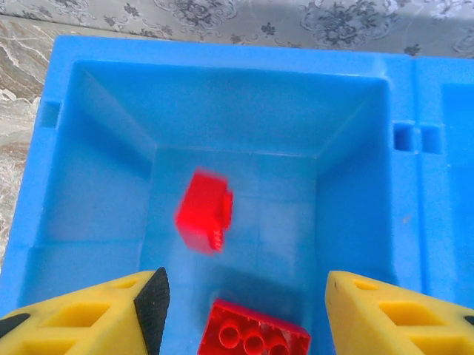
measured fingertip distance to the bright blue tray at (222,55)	3.6 in.
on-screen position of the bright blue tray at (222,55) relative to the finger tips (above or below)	Above.
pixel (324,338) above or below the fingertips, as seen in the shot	Below.
